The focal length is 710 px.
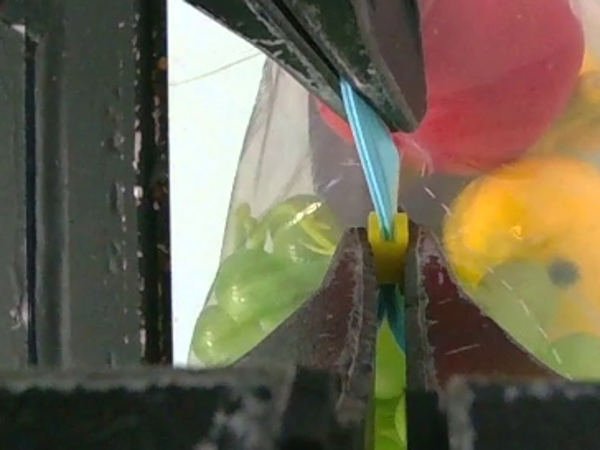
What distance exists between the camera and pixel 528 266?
161mm

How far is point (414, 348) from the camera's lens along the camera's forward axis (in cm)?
8.7

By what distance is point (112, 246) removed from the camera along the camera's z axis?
395 millimetres

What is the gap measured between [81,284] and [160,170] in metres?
0.072

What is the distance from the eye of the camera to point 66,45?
39.4 cm

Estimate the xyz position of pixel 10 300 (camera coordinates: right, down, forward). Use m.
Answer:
(-0.150, 0.039, 0.401)

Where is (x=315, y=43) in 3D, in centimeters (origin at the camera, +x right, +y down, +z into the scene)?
(0.3, -3.1, 12.0)

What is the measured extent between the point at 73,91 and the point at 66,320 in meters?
0.122

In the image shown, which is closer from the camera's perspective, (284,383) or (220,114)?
(284,383)

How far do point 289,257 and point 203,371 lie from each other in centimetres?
13.6

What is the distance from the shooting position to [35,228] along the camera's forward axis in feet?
1.310

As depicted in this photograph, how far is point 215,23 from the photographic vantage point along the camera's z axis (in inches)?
15.17

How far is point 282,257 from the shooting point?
0.175 meters

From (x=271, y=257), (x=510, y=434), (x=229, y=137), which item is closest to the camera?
(x=510, y=434)

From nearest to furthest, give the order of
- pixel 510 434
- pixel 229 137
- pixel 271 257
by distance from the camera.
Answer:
1. pixel 510 434
2. pixel 271 257
3. pixel 229 137

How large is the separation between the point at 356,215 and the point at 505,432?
0.423ft

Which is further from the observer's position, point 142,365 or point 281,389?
point 142,365

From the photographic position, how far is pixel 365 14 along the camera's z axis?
0.111 metres

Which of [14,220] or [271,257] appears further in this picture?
[14,220]

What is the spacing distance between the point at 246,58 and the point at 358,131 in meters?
0.264

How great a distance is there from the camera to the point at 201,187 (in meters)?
0.391

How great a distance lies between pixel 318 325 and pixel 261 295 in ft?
0.275

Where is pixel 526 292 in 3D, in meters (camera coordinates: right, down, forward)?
(0.052, 0.016, 0.159)
